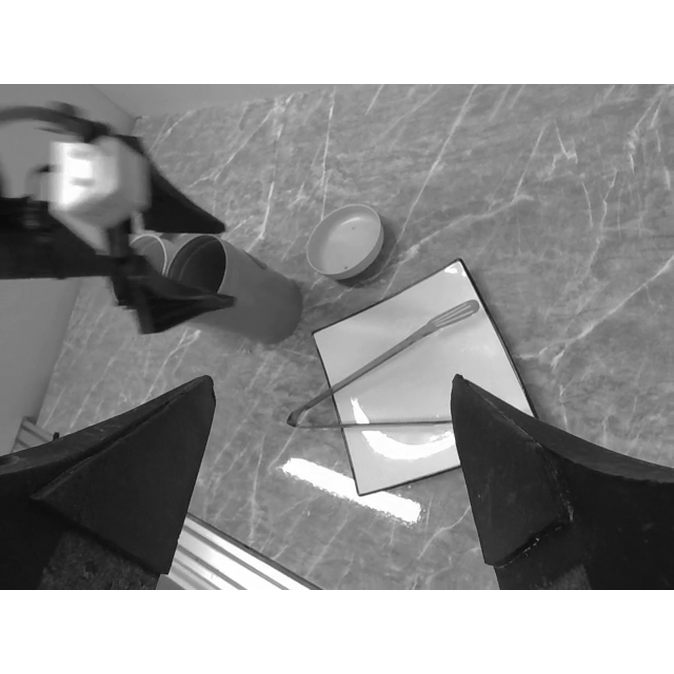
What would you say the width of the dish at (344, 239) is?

11.1 cm

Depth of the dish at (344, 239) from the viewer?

58.5 cm

